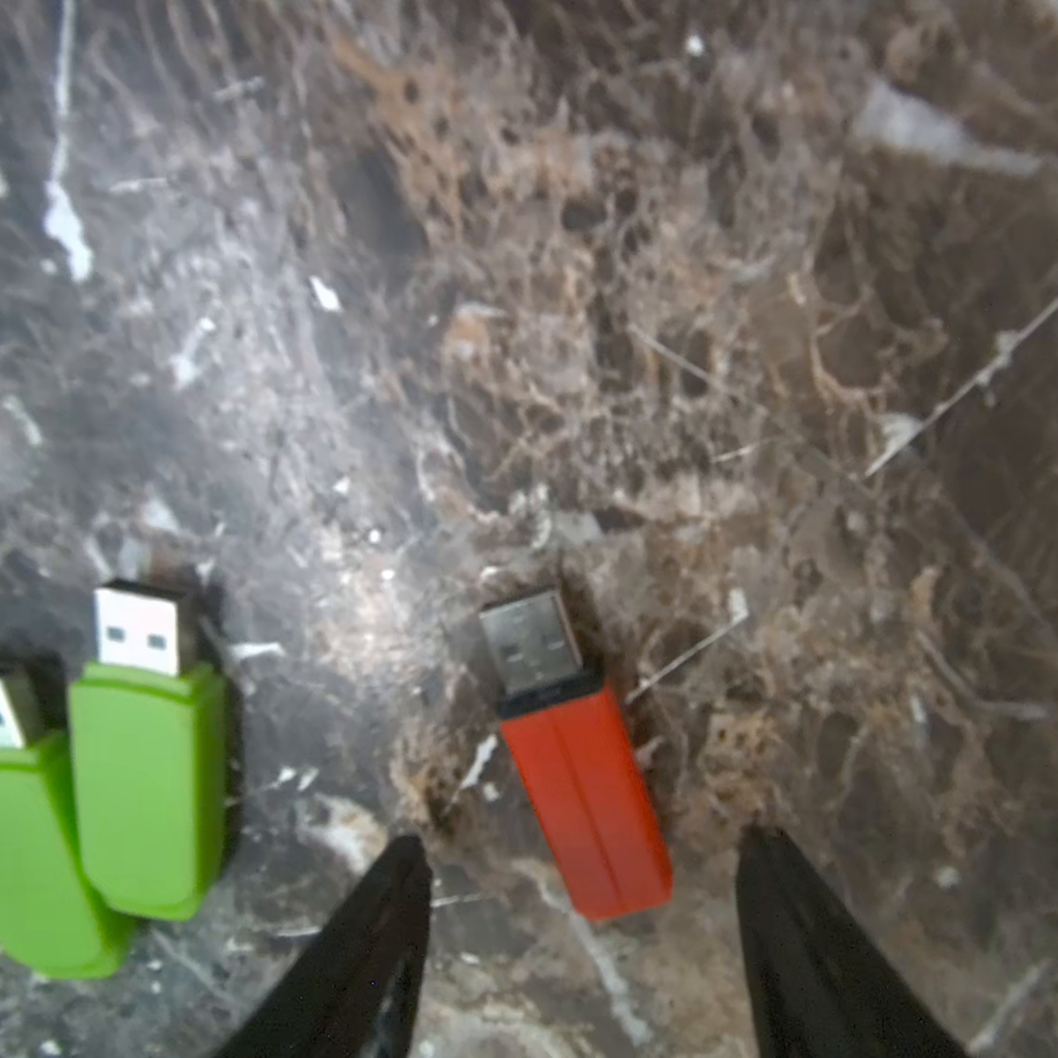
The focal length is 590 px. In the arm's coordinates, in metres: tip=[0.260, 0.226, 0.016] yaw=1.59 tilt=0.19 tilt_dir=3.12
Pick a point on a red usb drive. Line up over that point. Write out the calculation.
Red usb drive: at (563, 725)
Spot straight below the gripper: (592, 864)
Offset right in the image ≈ -0.004 m
Offset up in the image ≈ 0.026 m
Image right, in the arm's axes = (cos(yaw), sin(yaw)) = (cos(1.59), sin(1.59)) = (-0.019, 1.000)
Image up, in the arm's axes = (-sin(yaw), cos(yaw)) = (-1.000, -0.019)
Move = offset right × image right + offset up × image up = -0.004 × (-0.019, 1.000) + 0.026 × (-1.000, -0.019) = (-0.026, -0.004) m
Goal = tip + move = (0.260, 0.226) + (-0.026, -0.004) = (0.234, 0.222) m
Distance to move = √((-0.026)² + (-0.004)²) = 0.026 m
Already lined up (within 0.02 m)? 0.026 ≥ 0.02, so no
